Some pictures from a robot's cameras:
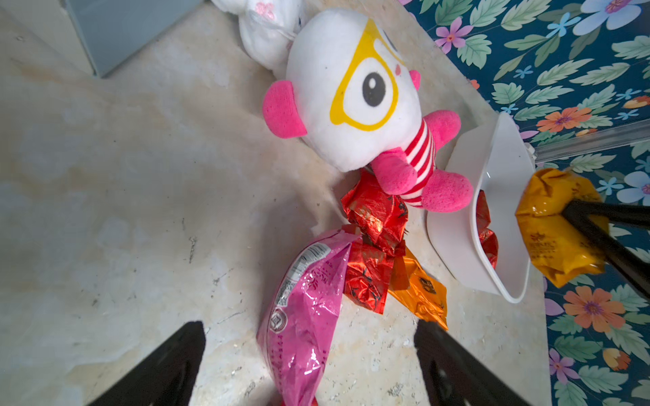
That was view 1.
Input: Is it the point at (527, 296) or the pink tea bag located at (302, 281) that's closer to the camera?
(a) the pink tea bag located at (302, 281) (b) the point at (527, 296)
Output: (a)
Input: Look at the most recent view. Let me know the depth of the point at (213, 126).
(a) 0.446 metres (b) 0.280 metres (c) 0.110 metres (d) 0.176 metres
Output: (d)
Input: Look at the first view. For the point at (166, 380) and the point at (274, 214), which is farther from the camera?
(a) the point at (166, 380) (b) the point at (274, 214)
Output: (b)
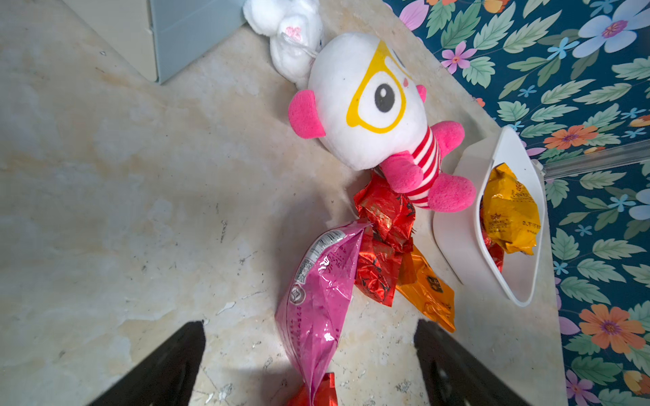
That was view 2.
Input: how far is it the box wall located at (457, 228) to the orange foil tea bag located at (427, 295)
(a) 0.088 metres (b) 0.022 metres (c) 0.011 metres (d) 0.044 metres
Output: (a)
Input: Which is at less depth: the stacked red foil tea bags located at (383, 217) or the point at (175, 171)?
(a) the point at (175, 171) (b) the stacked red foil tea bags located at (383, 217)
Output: (a)
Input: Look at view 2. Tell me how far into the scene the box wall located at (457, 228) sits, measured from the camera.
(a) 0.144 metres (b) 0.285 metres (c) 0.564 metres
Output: (b)
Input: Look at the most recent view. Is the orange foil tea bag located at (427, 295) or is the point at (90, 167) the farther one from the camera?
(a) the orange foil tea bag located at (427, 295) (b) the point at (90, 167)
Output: (a)
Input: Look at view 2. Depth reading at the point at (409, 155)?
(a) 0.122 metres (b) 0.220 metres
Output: (b)
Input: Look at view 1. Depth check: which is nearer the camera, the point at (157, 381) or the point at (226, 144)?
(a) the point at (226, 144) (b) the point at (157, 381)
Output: (b)
